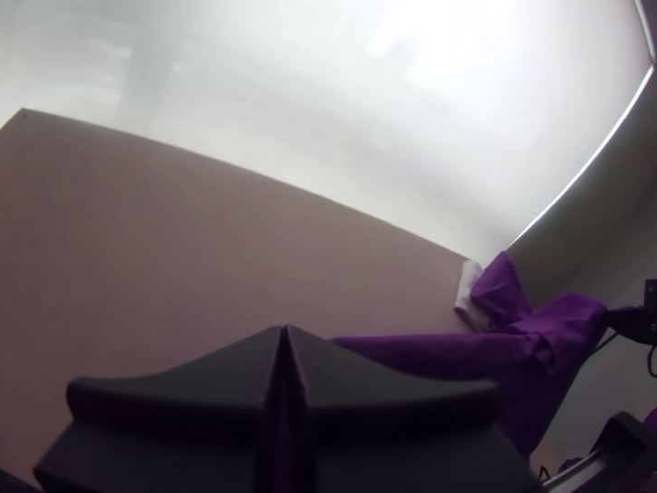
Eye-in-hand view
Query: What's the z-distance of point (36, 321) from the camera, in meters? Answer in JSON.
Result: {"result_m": 0.182}
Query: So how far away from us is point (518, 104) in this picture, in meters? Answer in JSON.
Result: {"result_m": 0.679}
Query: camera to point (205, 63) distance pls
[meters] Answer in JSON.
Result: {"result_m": 0.469}
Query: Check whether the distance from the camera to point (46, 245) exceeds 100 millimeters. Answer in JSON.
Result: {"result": true}
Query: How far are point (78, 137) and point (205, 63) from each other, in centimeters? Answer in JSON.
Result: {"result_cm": 26.3}
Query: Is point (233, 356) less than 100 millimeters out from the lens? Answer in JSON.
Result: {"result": true}
